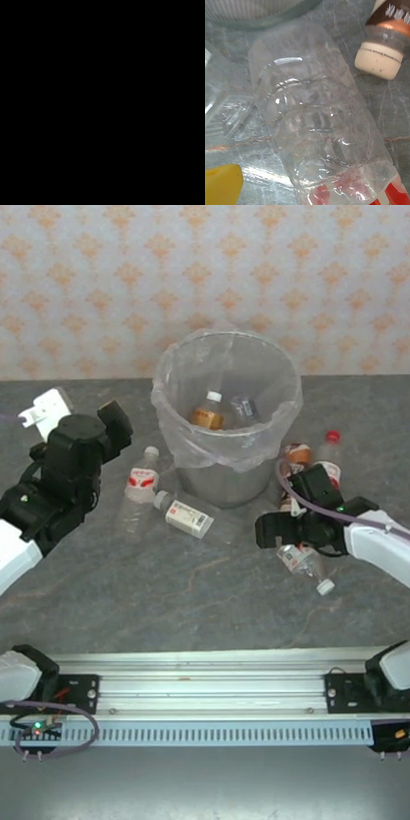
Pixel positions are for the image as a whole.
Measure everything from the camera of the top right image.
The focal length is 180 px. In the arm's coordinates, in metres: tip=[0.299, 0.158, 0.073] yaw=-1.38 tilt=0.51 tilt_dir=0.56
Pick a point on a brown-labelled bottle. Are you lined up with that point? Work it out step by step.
Brown-labelled bottle: pixel (387, 40)
Going straight down, the gripper lands at: (342, 148)
Gap right in the picture ≈ 0.034 m
Gap up in the picture ≈ 0.078 m
Picture right, in the arm's axes = (cos(yaw), sin(yaw)) = (cos(-1.38), sin(-1.38)) = (0.190, -0.982)
Picture up, in the arm's axes = (-sin(yaw), cos(yaw)) = (0.982, 0.190)
Move = gap right × picture right + gap up × picture up = 0.034 × (0.190, -0.982) + 0.078 × (0.982, 0.190) = (0.083, -0.019) m
New position = tip + move = (0.299, 0.158) + (0.083, -0.019) = (0.382, 0.139) m
Distance to move = √(0.083² + (-0.019)²) = 0.085 m
Lined up (within 0.02 m)? 0.085 ≥ 0.02, so no
